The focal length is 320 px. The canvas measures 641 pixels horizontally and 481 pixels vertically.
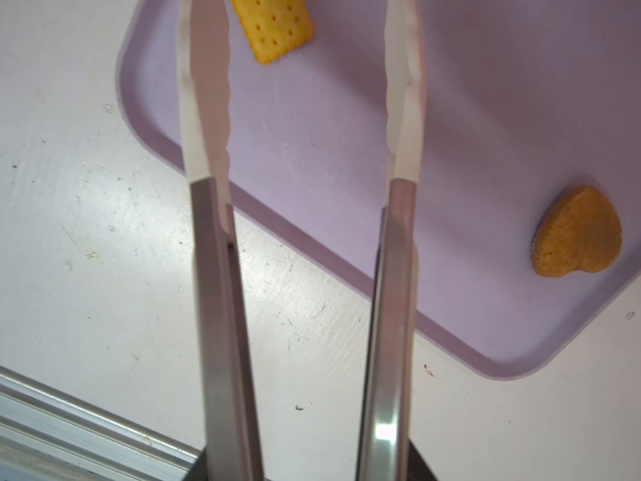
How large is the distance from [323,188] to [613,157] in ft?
0.570

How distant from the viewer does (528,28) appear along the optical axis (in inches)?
7.00

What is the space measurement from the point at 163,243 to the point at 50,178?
0.076 meters

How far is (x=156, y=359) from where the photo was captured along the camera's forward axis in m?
0.234

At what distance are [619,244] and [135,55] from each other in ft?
0.986

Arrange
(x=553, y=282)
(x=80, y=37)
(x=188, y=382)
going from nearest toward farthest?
1. (x=80, y=37)
2. (x=553, y=282)
3. (x=188, y=382)

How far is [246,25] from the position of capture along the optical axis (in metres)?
0.167

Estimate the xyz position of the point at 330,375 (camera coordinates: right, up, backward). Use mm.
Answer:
(7, -96, -240)

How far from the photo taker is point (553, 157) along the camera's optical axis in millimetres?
197

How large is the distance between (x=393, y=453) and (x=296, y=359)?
16.9 cm

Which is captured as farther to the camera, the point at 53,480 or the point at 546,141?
the point at 53,480

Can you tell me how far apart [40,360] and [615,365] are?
1.403 feet

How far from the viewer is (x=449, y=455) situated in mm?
263

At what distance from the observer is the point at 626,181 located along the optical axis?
20.2cm

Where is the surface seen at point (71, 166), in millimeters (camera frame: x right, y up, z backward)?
(-153, 42, -195)

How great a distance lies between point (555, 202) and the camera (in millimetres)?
204

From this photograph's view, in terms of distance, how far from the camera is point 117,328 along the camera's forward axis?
22.6 cm

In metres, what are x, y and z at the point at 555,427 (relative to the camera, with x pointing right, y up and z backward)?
(0.186, -0.139, -0.255)

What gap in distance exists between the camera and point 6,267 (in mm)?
212

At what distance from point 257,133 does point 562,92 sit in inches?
6.86

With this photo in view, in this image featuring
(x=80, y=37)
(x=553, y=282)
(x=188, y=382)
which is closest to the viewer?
(x=80, y=37)

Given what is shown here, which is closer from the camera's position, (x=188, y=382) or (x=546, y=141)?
(x=546, y=141)

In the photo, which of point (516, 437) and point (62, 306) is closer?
point (62, 306)
